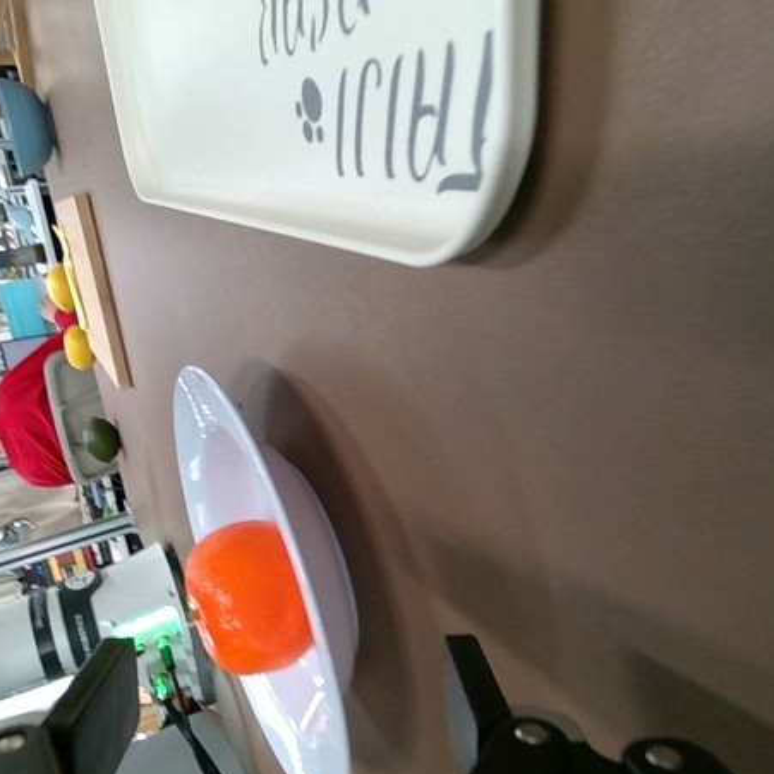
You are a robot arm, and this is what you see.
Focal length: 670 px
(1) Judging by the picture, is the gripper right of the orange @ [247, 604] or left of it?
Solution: Right.
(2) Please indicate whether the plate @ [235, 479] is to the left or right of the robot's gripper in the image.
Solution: Left.
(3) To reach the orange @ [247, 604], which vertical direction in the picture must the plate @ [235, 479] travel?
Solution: Down.
